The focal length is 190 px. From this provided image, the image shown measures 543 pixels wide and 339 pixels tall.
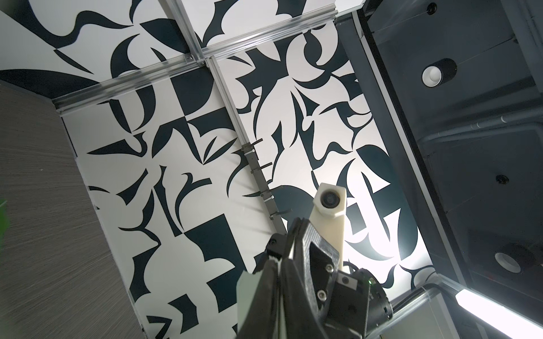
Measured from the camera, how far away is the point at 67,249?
0.414 meters

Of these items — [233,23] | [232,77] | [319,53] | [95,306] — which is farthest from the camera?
[319,53]

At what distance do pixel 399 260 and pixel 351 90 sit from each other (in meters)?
0.618

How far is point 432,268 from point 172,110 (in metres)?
1.078

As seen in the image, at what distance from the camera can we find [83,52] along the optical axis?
0.473 m

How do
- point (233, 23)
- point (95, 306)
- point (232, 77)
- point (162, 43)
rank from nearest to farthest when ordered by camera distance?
point (95, 306), point (162, 43), point (233, 23), point (232, 77)

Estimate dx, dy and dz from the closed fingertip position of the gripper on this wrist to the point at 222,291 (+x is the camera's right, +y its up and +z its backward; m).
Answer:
(-0.176, -0.338, -0.518)

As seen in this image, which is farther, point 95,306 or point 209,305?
point 209,305

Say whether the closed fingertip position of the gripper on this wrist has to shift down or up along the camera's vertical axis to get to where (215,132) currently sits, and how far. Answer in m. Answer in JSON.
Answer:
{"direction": "up", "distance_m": 0.150}

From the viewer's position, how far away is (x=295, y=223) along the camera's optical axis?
11.9cm

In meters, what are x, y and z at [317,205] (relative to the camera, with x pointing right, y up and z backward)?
(0.046, -0.044, -0.210)

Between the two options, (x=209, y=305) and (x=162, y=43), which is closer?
(x=162, y=43)

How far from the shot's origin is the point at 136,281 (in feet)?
1.920

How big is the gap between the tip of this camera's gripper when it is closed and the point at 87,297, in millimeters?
568

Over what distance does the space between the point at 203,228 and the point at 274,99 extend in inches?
18.96

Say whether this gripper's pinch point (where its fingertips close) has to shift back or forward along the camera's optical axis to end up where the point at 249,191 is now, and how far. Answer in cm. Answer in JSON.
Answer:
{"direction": "forward", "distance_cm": 55.4}

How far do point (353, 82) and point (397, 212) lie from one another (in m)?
0.486

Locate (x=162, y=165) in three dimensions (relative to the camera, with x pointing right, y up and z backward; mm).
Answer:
(-372, -6, -619)

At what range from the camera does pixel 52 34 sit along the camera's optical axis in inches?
16.11

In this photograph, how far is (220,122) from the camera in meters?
0.653

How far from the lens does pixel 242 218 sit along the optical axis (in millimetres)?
639

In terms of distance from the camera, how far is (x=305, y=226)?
0.117 metres

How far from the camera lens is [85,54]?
0.480 metres

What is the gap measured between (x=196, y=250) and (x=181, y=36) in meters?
0.614

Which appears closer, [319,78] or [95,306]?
[95,306]

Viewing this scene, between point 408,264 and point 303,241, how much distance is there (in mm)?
815

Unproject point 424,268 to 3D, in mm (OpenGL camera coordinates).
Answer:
(550, -370, -708)
